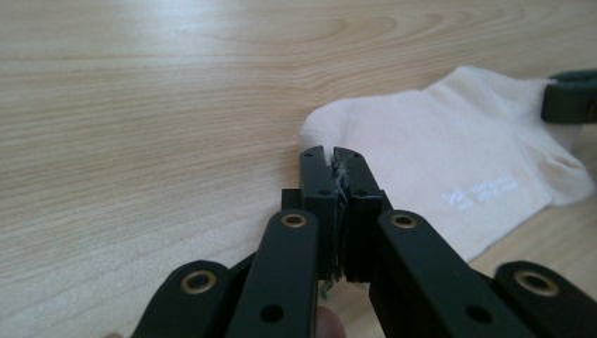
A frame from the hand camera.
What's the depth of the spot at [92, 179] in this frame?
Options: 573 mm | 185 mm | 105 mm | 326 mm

105 mm

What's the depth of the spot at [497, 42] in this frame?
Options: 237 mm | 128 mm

237 mm

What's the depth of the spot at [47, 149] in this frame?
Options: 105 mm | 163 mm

105 mm

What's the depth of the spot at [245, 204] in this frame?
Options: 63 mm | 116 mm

116 mm

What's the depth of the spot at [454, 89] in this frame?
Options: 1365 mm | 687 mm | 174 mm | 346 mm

174 mm

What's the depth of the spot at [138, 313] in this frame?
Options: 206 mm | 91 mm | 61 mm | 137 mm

91 mm

